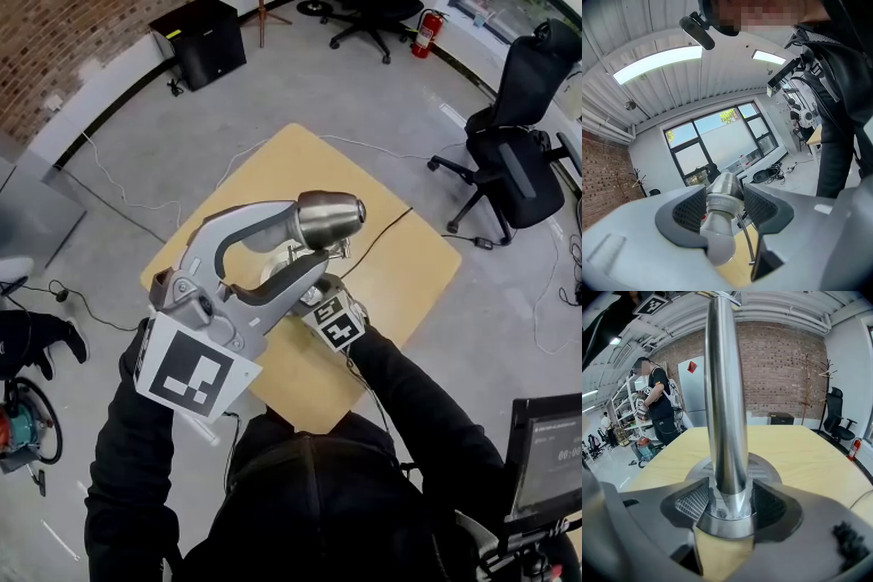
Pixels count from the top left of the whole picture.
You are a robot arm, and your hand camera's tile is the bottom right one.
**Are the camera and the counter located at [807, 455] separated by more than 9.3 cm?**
yes

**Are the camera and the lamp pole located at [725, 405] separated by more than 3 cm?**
yes

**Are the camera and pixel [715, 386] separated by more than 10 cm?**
no

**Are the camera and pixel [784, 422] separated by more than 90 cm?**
yes

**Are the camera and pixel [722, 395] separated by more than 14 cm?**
no

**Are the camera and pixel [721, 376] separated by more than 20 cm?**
no

